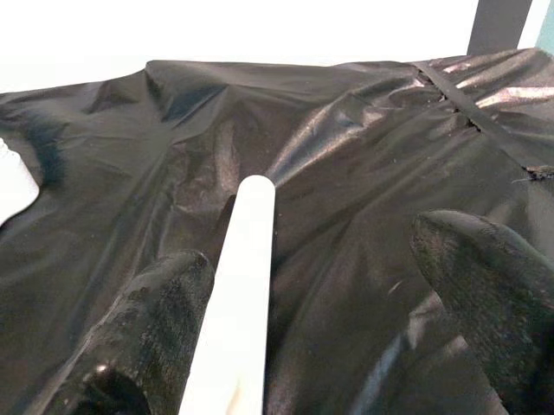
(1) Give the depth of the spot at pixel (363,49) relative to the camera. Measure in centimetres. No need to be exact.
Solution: Looks like 49 centimetres.
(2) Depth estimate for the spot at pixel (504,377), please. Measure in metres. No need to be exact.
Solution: About 0.07 metres from the camera.
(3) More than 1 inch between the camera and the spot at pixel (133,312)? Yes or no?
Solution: yes
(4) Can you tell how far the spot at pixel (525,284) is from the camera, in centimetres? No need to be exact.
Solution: Its depth is about 6 centimetres.
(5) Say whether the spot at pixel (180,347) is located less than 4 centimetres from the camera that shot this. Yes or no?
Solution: no
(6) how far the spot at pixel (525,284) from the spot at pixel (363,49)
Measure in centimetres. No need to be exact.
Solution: approx 49 centimetres
